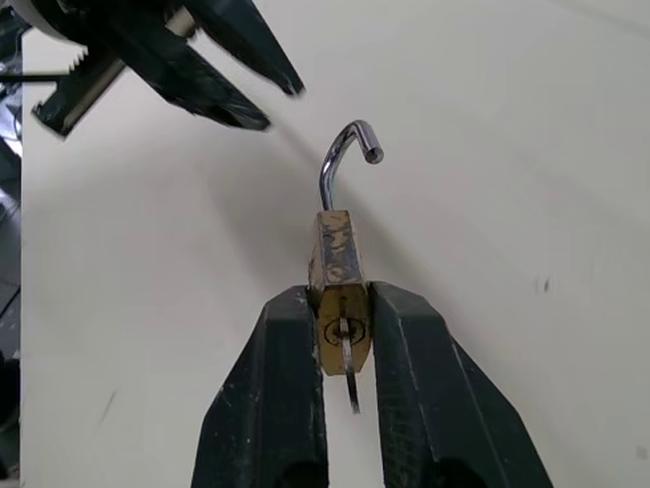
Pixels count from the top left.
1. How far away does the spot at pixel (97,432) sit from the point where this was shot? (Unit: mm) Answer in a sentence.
The estimated depth of the spot at pixel (97,432) from the camera is 222mm.
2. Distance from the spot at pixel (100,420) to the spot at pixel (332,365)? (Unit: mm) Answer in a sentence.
Measured point to point, the spot at pixel (332,365) and the spot at pixel (100,420) are 170mm apart.
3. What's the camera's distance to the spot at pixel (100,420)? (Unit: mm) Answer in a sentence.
From the lens, the spot at pixel (100,420) is about 225mm away.
